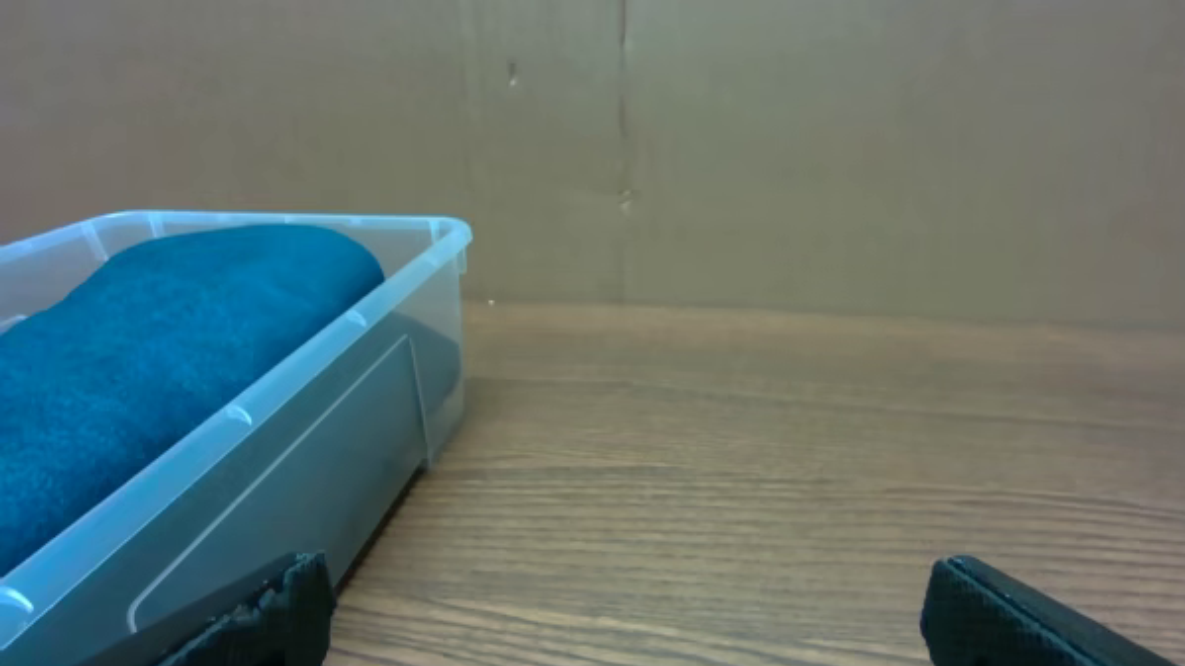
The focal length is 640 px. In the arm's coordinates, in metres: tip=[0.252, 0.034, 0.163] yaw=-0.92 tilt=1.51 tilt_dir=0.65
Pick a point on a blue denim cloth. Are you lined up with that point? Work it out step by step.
Blue denim cloth: at (204, 303)
Going straight down, the gripper lands: below the image
Error right in the image ≈ -0.206 m
Error up in the image ≈ 0.213 m
Image right, in the arm's axes = (cos(yaw), sin(yaw)) = (cos(-0.92), sin(-0.92)) = (0.606, -0.796)
Image up, in the arm's axes = (-sin(yaw), cos(yaw)) = (0.796, 0.606)
Move = error right * image right + error up * image up = -0.206 * (0.606, -0.796) + 0.213 * (0.796, 0.606) = (0.045, 0.293) m
Goal = tip + move = (0.252, 0.034) + (0.045, 0.293) = (0.297, 0.327) m
Distance to move = sqrt(0.045^2 + 0.293^2) = 0.296 m
Lined up (within 0.02 m)? 0.296 >= 0.02, so no
